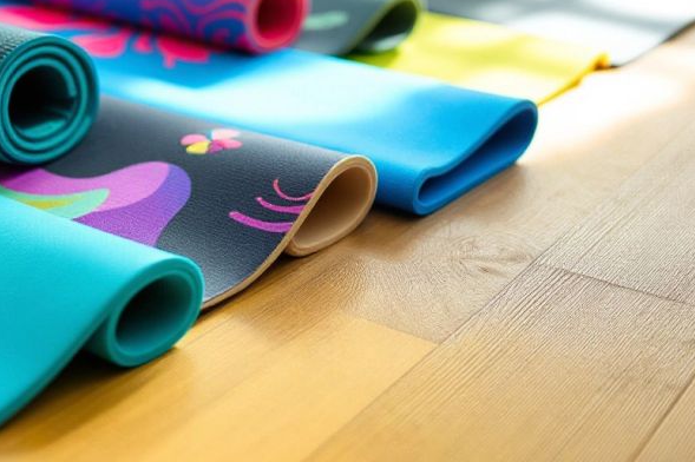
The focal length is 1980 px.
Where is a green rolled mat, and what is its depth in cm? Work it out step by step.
Position in the image: (356, 13)
Edge pixels: (308, 15), (424, 7)
Apparent size = √((424 - 308)² + (15 - 7)²) = 116 px
Real size ≈ 11.5 cm
Distance = focal length × real size / apparent size = 1980 × 11.5 / 116 = 196.3 cm
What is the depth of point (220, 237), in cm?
153.3
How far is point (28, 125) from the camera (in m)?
1.656
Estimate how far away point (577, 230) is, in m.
1.593
